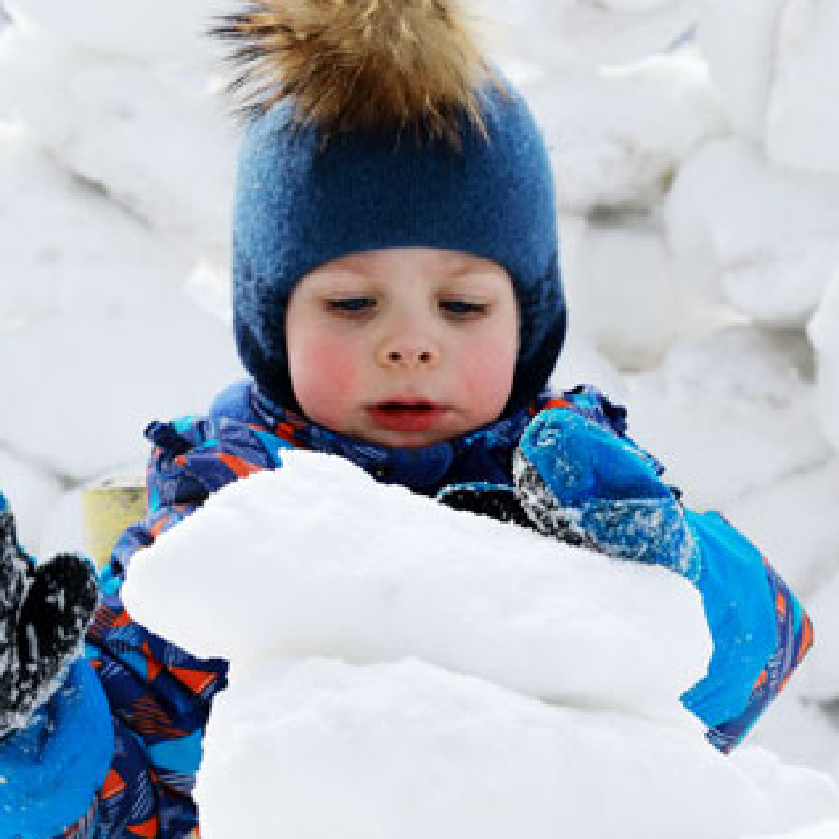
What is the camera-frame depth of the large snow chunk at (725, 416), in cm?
288.3
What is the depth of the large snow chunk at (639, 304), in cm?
306.4
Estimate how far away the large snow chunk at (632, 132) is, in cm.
299.0
